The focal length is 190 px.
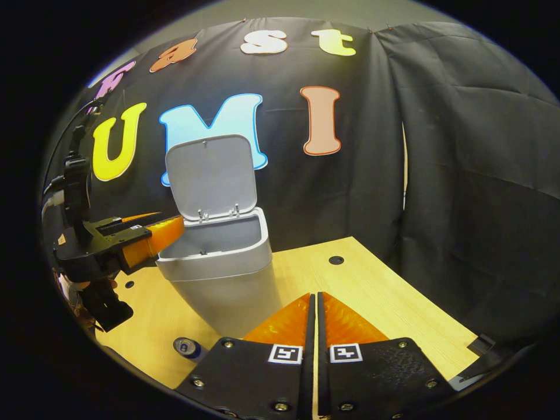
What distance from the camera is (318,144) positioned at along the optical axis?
0.594 metres

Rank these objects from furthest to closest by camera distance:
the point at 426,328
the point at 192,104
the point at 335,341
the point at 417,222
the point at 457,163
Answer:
the point at 417,222
the point at 192,104
the point at 457,163
the point at 426,328
the point at 335,341

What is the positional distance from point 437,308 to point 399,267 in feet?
1.352

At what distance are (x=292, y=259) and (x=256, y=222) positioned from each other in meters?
0.305

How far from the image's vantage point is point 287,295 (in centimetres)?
47.3

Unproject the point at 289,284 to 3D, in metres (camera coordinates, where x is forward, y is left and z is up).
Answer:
(0.518, -0.021, -0.253)

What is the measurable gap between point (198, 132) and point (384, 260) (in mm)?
954

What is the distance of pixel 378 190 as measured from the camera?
636 mm

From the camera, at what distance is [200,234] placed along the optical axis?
0.415 meters

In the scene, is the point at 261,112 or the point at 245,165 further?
the point at 261,112

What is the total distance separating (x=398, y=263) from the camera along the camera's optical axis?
0.685 metres

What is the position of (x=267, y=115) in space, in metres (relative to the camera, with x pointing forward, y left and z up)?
(0.531, 0.054, 0.344)

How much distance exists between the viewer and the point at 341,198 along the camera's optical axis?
690mm

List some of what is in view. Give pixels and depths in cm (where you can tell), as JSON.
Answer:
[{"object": "grey bin", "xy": [221, 275], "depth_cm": 24.5}, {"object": "pop can", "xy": [188, 347]}, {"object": "light wooden table", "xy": [385, 304], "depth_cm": 35.7}]

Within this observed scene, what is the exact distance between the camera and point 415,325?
257 millimetres

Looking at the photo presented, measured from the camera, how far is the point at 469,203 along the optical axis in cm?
32.3

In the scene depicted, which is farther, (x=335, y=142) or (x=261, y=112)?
(x=335, y=142)

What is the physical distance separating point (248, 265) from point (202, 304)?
0.138 m
